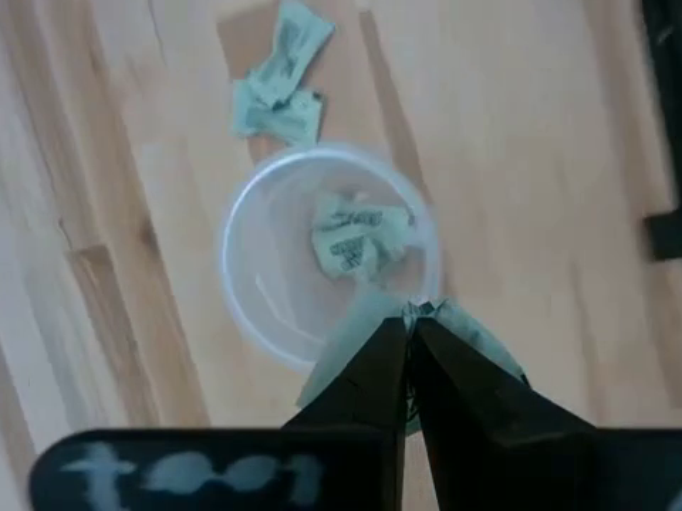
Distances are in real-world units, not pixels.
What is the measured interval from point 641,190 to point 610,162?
24 millimetres

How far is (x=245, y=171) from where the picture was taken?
12.30 inches

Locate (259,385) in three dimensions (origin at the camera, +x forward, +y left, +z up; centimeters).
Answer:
(33.1, 5.8, -9.3)

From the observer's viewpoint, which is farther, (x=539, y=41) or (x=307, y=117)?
(x=307, y=117)

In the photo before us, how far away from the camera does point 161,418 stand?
1.178ft

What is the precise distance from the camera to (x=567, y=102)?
0.25 m

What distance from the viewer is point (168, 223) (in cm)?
33.5

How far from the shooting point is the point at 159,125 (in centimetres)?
32.6

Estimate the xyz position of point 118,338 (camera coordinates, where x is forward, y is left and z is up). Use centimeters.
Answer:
(36.0, 16.9, -6.3)

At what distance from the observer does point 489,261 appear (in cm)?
27.6

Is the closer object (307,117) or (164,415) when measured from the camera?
(307,117)

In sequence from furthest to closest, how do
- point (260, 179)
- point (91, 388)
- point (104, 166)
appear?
point (91, 388) → point (104, 166) → point (260, 179)

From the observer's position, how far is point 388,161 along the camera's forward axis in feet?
0.94

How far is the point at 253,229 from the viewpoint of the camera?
0.32 m

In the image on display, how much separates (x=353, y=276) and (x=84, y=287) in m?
0.21

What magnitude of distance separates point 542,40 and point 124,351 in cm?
35.7

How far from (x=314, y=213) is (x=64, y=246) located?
20.4 centimetres
